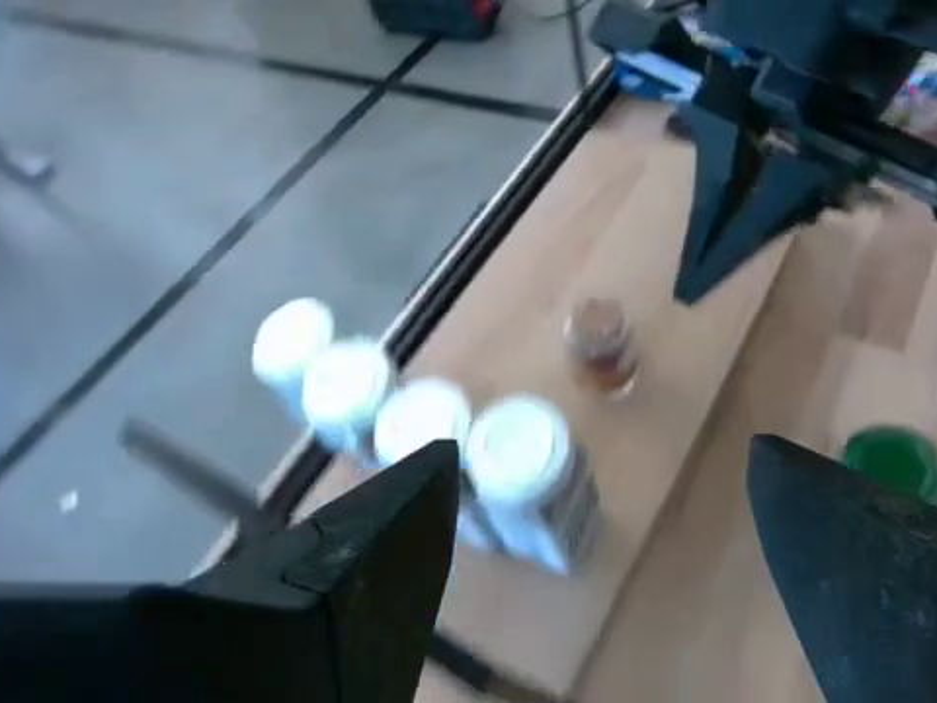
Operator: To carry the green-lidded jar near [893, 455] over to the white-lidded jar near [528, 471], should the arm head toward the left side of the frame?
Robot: yes
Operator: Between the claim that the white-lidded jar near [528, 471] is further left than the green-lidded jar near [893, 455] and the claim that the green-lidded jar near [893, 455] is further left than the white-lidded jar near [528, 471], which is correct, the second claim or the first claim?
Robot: the first claim
